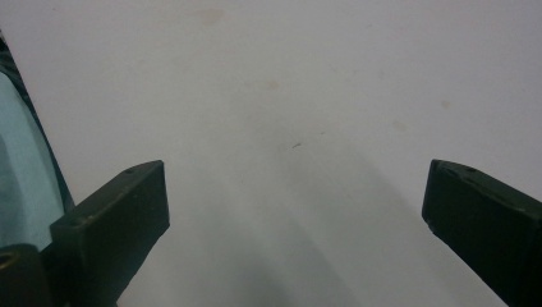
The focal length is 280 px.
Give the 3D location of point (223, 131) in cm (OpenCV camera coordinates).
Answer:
(-3.0, -1.4, 17.5)

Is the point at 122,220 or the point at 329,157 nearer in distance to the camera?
the point at 122,220

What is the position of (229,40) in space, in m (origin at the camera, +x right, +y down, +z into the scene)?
(-0.032, -0.087, 0.213)

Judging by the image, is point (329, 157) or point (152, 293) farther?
point (329, 157)

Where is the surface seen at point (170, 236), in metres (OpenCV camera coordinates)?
(-0.052, 0.043, 0.145)

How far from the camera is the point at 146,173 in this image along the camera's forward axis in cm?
7.9

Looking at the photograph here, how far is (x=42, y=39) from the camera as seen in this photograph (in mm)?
205

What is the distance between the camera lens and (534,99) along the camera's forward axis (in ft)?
0.66

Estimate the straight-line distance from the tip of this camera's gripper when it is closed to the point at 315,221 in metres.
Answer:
0.05

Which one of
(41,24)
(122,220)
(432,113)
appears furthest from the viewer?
(41,24)

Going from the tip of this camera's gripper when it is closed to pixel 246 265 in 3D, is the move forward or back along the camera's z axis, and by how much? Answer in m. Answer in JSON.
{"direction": "forward", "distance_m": 0.028}

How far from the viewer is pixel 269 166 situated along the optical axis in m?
0.17

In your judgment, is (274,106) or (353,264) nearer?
(353,264)

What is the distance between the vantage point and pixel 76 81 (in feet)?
0.61

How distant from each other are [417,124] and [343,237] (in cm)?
9.4

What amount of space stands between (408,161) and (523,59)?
0.15 m

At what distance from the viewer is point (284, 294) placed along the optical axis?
13.5 centimetres

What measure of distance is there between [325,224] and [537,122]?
0.17 metres

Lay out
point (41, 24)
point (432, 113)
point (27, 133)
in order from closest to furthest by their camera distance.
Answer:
point (27, 133)
point (432, 113)
point (41, 24)

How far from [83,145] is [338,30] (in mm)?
202

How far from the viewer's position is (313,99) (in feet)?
0.62

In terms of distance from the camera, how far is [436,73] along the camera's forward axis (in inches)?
8.18

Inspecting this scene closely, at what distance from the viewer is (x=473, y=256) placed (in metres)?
0.08

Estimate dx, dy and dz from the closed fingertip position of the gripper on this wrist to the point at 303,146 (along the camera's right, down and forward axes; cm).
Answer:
(1.2, -1.1, 6.0)

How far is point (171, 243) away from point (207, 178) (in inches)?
1.55

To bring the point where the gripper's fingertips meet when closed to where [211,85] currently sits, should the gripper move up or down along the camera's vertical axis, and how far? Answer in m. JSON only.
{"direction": "up", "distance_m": 0.054}

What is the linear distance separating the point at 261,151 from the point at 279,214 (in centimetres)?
4.0
